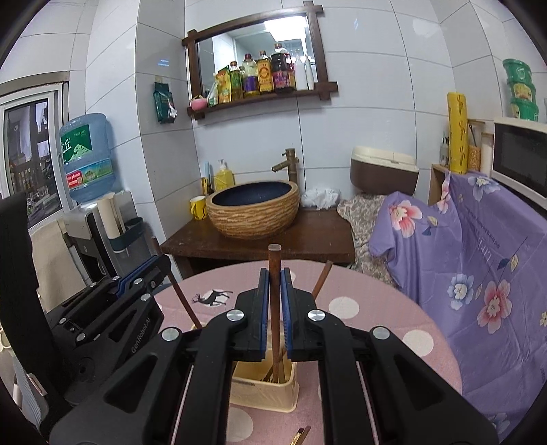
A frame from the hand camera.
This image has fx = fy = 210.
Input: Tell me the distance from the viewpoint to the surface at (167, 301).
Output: Somewhere near 0.503 meters.
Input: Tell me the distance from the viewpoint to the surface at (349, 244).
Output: Somewhere near 0.670 meters.
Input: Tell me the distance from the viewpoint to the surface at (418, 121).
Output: Somewhere near 0.767 meters.
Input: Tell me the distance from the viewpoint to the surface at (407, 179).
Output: Somewhere near 0.698 meters.
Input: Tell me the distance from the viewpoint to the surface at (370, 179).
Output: Somewhere near 0.744 meters.
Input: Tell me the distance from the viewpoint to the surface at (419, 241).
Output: Somewhere near 0.518 meters.
